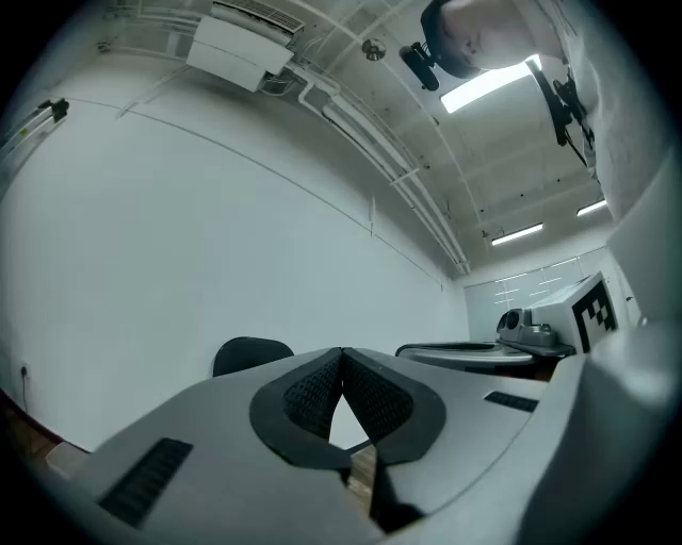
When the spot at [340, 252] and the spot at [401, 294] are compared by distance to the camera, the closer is the spot at [340, 252].
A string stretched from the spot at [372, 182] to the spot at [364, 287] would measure 1.36 meters.
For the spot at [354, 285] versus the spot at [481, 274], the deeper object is the spot at [481, 274].
